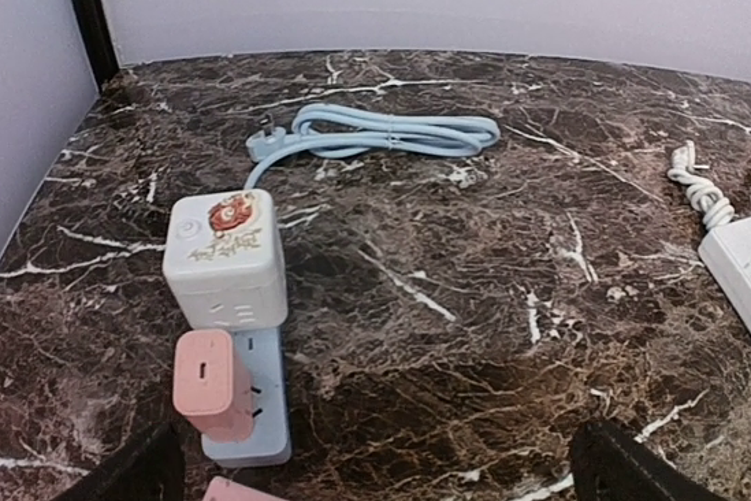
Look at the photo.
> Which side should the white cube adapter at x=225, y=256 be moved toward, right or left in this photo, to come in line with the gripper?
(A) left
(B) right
(B) right
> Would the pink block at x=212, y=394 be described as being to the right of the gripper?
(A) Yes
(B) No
(B) No
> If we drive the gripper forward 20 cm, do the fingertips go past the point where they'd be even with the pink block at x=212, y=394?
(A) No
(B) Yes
(B) Yes
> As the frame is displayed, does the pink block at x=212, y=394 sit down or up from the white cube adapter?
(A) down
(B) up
(A) down
